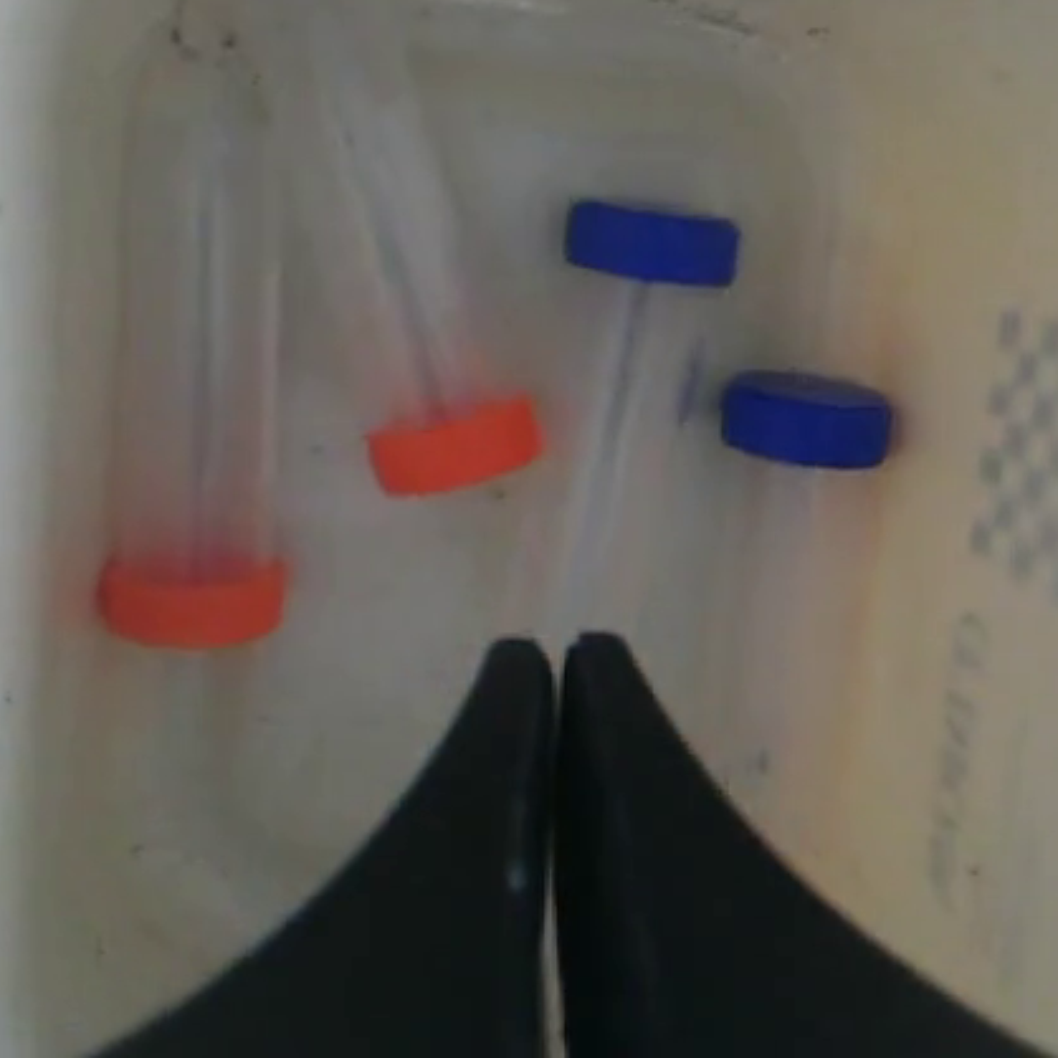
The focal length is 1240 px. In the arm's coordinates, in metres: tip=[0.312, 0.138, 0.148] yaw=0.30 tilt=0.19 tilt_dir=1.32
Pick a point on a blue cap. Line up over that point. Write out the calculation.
Blue cap: at (631, 241)
Spot straight below the gripper: (489, 427)
Error right in the picture ≈ 0.027 m
Error up in the picture ≈ 0.038 m
Picture right, in the arm's axes = (cos(yaw), sin(yaw)) = (cos(0.30), sin(0.30)) = (0.955, 0.296)
Picture up, in the arm's axes = (-sin(yaw), cos(yaw)) = (-0.296, 0.955)
Move = error right × picture right + error up × picture up = 0.027 × (0.955, 0.296) + 0.038 × (-0.296, 0.955) = (0.015, 0.044) m
Goal = tip + move = (0.312, 0.138) + (0.015, 0.044) = (0.327, 0.182) m
Length of the move = √(0.015² + 0.044²) = 0.046 m
Lined up before the move (within 0.02 m)? 0.046 ≥ 0.02, so no
